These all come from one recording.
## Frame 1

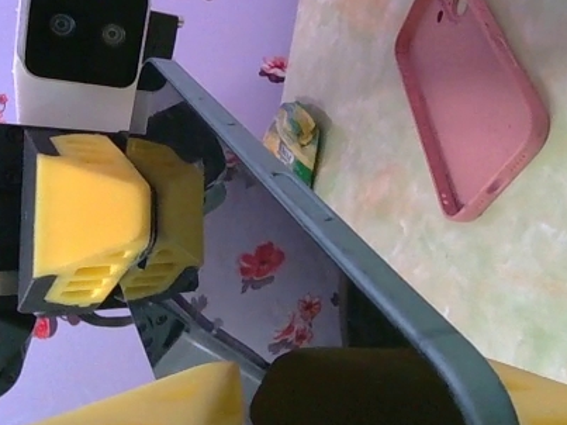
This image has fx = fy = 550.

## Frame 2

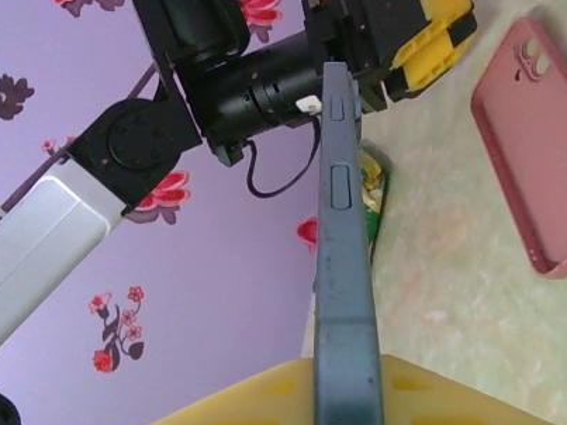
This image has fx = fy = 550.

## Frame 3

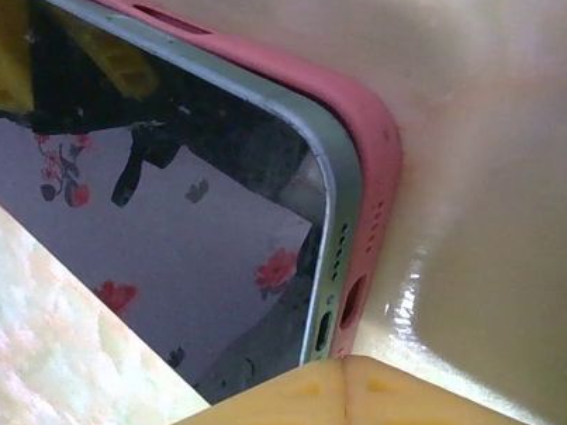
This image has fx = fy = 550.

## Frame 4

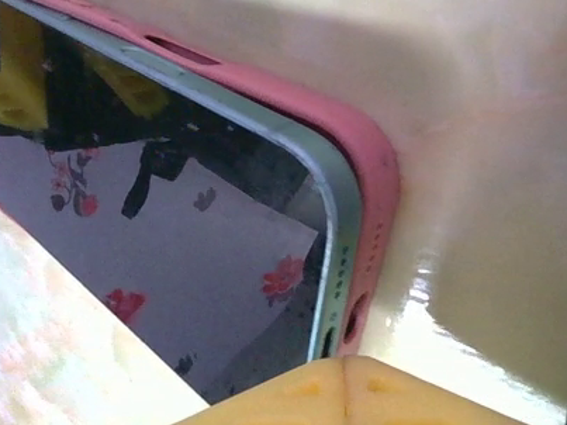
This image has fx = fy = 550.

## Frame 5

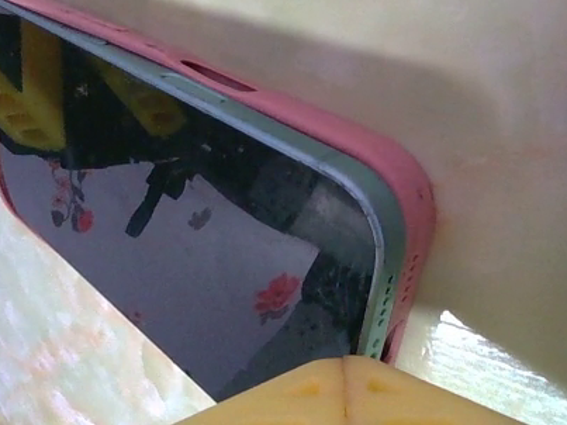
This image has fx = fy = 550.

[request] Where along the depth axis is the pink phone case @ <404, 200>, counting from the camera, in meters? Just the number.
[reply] 0.084
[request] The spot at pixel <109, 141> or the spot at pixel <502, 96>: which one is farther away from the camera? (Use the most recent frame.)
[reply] spot at pixel <109, 141>
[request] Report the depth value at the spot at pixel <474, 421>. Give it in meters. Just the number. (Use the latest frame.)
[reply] 0.069
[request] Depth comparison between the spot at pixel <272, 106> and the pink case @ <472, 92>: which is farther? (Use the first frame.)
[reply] spot at pixel <272, 106>
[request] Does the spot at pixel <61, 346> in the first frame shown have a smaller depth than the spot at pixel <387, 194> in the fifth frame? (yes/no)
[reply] no
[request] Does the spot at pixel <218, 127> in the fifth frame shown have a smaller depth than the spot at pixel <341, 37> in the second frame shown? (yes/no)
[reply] yes
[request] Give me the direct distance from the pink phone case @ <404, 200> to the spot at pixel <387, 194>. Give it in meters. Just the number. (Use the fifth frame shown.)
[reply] 0.004
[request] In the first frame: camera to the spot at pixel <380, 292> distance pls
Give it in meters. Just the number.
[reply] 0.077
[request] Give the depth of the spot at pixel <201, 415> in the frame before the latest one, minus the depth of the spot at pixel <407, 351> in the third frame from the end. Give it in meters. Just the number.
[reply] -0.027
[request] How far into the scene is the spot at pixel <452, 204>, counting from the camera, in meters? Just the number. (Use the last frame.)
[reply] 0.093
